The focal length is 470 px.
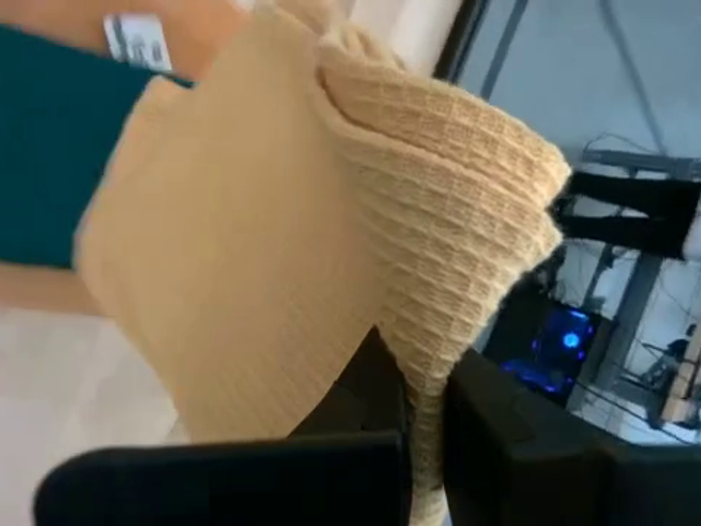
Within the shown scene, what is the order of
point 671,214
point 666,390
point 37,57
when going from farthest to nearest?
point 666,390, point 671,214, point 37,57

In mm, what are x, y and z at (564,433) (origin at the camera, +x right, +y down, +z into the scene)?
(27, 22, 58)

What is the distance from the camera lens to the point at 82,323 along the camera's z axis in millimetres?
312

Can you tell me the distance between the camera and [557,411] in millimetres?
65

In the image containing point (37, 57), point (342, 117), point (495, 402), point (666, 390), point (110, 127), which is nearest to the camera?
point (495, 402)

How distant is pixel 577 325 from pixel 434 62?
2148mm

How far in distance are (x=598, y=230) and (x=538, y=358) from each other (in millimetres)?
725

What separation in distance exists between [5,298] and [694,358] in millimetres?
2856

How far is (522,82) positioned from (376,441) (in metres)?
2.29

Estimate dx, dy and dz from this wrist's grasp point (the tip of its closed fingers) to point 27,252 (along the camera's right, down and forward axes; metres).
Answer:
(-0.202, -0.026, 0.171)

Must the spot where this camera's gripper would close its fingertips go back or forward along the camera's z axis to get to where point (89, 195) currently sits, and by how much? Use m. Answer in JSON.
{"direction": "forward", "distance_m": 0.185}

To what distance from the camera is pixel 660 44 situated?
2.96 m

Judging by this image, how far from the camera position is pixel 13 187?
268mm

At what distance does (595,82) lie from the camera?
250.3 centimetres

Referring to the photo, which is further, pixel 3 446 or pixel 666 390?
pixel 666 390

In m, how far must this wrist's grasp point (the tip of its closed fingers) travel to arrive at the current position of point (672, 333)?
2.98

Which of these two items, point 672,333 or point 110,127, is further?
point 672,333

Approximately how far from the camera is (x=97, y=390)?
1.086ft

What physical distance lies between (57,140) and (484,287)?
281mm

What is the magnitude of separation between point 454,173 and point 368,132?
0.02 metres

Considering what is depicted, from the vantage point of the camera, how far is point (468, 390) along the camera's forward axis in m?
0.07

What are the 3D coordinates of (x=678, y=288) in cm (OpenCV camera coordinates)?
(180.8, 14.1, 249.0)

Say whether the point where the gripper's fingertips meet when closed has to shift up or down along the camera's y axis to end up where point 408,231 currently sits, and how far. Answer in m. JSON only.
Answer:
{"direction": "up", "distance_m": 0.025}

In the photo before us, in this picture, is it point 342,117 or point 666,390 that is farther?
point 666,390

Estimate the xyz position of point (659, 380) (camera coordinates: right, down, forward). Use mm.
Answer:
(1684, 641, 2462)

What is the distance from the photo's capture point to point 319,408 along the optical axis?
67mm

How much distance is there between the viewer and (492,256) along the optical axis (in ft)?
0.27
